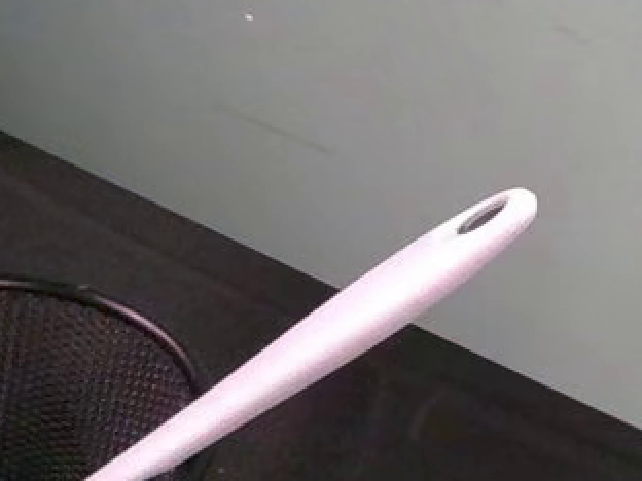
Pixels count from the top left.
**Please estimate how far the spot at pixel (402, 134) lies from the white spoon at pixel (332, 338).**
~585 mm

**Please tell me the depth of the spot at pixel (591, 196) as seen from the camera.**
~680 mm

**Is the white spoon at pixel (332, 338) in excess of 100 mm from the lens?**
yes

